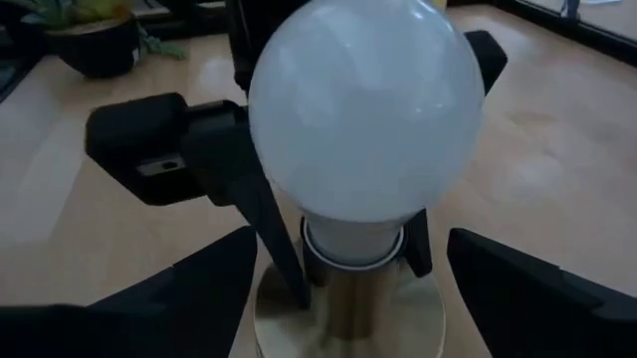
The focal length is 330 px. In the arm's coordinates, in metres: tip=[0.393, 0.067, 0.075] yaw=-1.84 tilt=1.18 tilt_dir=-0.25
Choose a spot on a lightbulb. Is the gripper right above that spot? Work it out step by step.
Lightbulb: at (358, 129)
Spot straight below the gripper: (352, 235)
Error right in the picture ~ 0.000 m
Error up in the picture ~ -0.010 m (measured in the arm's xy plane; from this camera angle, the point appears above the landing spot)
Picture right, in the arm's axes = (cos(yaw), sin(yaw)) = (cos(-1.84), sin(-1.84)) = (-0.266, -0.964)
Picture up, in the arm's axes = (-sin(yaw), cos(yaw)) = (0.964, -0.266)
Move = error right * picture right + error up * picture up = 0.000 * (-0.266, -0.964) + (-0.010) * (0.964, -0.266) = (-0.010, 0.003) m
New position = tip + move = (0.393, 0.067) + (-0.010, 0.003) = (0.383, 0.070) m
Distance to move = sqrt((-0.010)**2 + 0.003**2) = 0.010 m
Lined up (within 0.02 m)? 0.010 < 0.02, so yes
